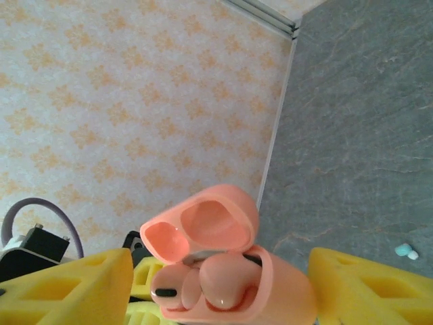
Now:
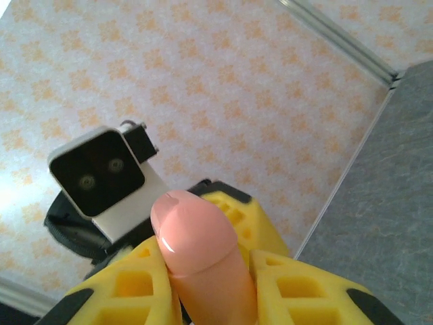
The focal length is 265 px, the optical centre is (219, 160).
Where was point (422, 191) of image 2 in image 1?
[345, 124]
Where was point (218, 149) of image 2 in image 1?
[147, 140]
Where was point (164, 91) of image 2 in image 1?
[65, 91]
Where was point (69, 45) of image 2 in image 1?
out of view
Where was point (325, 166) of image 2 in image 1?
[256, 127]
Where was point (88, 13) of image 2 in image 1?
out of view
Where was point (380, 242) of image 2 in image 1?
[323, 179]
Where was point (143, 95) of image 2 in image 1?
[41, 101]
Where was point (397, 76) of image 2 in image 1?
[295, 26]
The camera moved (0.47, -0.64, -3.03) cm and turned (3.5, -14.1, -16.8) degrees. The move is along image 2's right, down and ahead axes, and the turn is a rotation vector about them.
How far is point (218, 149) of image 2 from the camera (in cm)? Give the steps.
Match in image 1: (147, 140)
Lens distortion: small
Corrected for the turn = (147, 140) rotated by (-3.5, 14.1, 16.8) degrees = (219, 147)
Shift in y = 147 − 149 = -2 px, too small to triangulate
Depth by eye ≈ 73.3 cm
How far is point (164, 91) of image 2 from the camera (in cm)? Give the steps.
Match in image 1: (65, 91)
Lens distortion: small
Corrected for the turn = (65, 91) rotated by (-3.5, 14.1, 16.8) degrees = (164, 85)
Shift in y = 85 − 91 = -6 px, too small to triangulate
Depth by eye ≈ 69.6 cm
